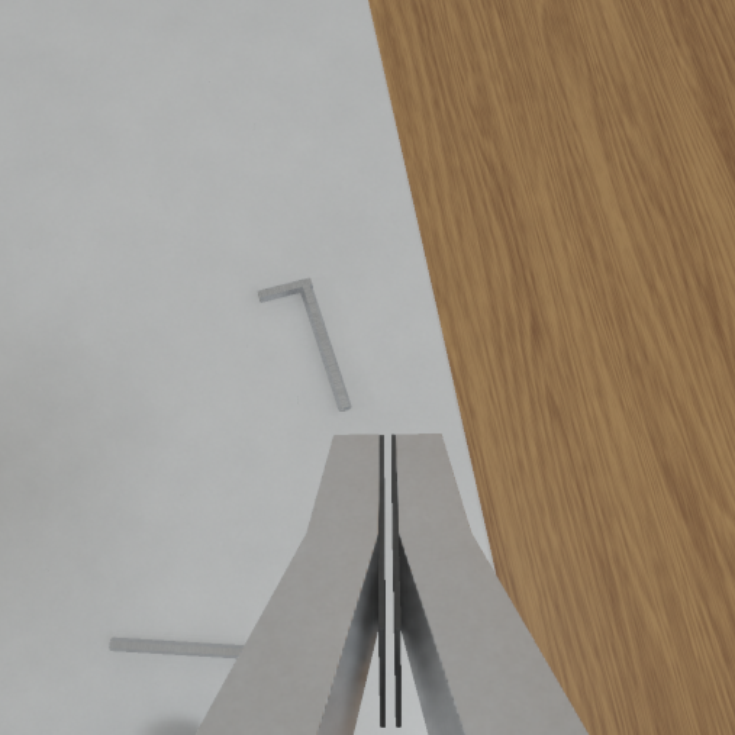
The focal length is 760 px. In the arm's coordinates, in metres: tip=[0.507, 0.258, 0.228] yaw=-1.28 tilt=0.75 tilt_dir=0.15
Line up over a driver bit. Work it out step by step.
Driver bit: at (174, 647)
Spot straight below the gripper: (314, 562)
Error right in the image ≈ -0.065 m
Error up in the image ≈ -0.038 m
Image right, in the arm's axes = (cos(yaw), sin(yaw)) = (cos(-1.28), sin(-1.28)) = (0.287, -0.958)
Image up, in the arm's axes = (-sin(yaw), cos(yaw)) = (0.958, 0.287)
Move = error right · image right + error up · image up = -0.065 · (0.287, -0.958) + (-0.038) · (0.958, 0.287) = (-0.055, 0.051) m
Target = tip + move = (0.507, 0.258) + (-0.055, 0.051) = (0.452, 0.309) m
Distance to move = √((-0.055)² + 0.051²) = 0.075 m
Already lined up (within 0.02 m)? 0.075 ≥ 0.02, so no
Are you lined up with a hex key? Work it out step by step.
Hex key: at (318, 332)
Spot straight below the gripper: (314, 562)
Error right in the image ≈ -0.001 m
Error up in the image ≈ 0.121 m
Image right, in the arm's axes = (cos(yaw), sin(yaw)) = (cos(-1.28), sin(-1.28)) = (0.287, -0.958)
Image up, in the arm's axes = (-sin(yaw), cos(yaw)) = (0.958, 0.287)
Move = error right · image right + error up · image up = -0.001 · (0.287, -0.958) + 0.121 · (0.958, 0.287) = (0.116, 0.036) m
Target = tip + move = (0.507, 0.258) + (0.116, 0.036) = (0.623, 0.294) m
Distance to move = √(0.116² + 0.036²) = 0.121 m
Lined up (within 0.02 m)? 0.121 ≥ 0.02, so no
